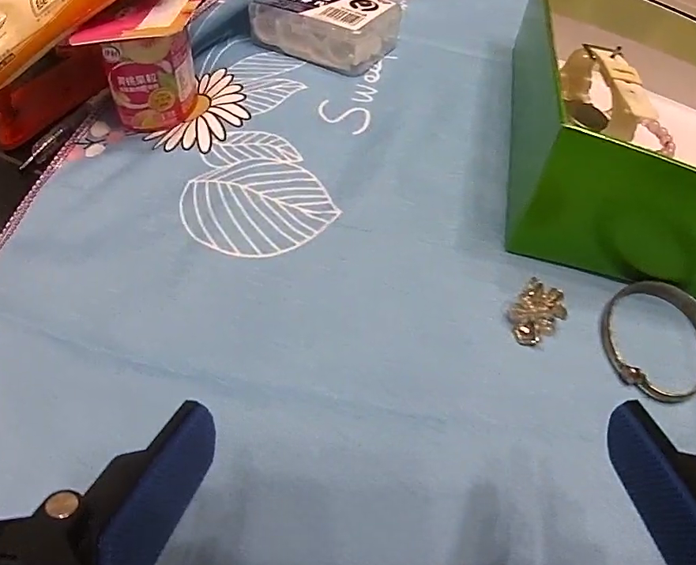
Please tell me the depth of the small silver brooch at (x=536, y=310) as seen from the camera. (in meters) Tell me briefly.
It's roughly 0.177 metres from the lens.

distance camera the green box at (x=686, y=216)
(in meters) Tell me briefly.
Close to 0.159 metres.

Can you tell if the pink yoghurt cup at (x=148, y=77) is closer to the camera than the spot at (x=626, y=426)?
no

So how far is the white pill box at (x=326, y=22) from the pink yoghurt cup at (x=148, y=77) (meters)? Tell me briefly.
Best guess: 0.111 metres.

Is the spot at (x=293, y=111) less than 0.6 metres away from where the picture was taken?
yes

In this picture, how far from the camera is the white pill box at (x=326, y=22) (meters)? Tell me briefly.
Approximately 0.261 metres.

Does the spot at (x=86, y=506) lie beyond 0.029 metres of the camera?
yes

Tell me the distance from the camera to the spot at (x=30, y=87). (in meters) Tell me briefly.
I'd say 0.261 metres.

